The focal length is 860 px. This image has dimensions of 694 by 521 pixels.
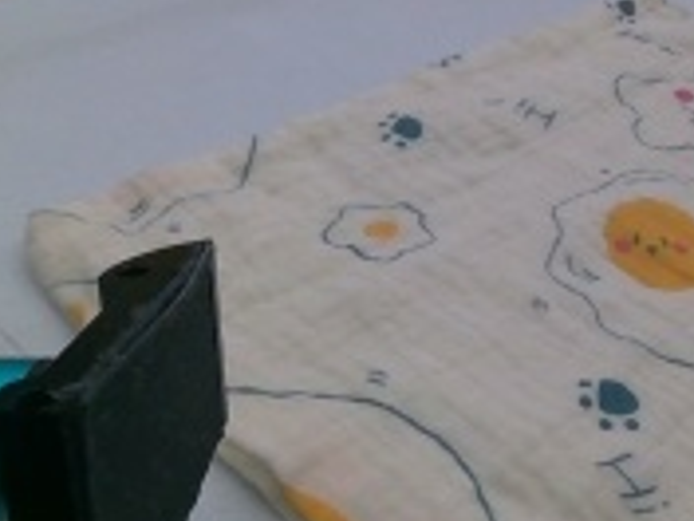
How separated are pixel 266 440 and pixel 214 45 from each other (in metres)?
0.191

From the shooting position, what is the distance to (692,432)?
0.612 feet

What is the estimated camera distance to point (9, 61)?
1.038 ft

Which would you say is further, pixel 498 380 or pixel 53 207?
pixel 53 207

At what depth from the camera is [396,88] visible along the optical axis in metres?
0.306

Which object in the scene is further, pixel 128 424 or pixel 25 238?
pixel 25 238

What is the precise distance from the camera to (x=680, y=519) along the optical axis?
0.169 meters

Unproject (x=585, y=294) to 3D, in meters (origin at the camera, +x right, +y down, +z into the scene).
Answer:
(0.064, 0.009, 0.222)

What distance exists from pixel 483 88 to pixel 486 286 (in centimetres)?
10.9

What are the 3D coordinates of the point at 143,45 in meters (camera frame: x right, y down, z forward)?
(-0.075, -0.081, 0.328)

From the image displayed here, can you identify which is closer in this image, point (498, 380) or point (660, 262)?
point (498, 380)

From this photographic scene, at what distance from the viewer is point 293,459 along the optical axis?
181mm

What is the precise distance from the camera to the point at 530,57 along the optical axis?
0.330 metres

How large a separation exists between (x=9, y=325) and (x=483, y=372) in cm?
11.3

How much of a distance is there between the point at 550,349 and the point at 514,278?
27mm

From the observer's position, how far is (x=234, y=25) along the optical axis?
34.3cm

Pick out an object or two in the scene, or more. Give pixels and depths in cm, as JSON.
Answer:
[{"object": "cloth", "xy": [617, 301], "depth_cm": 22.0}]

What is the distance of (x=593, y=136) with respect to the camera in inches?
11.23
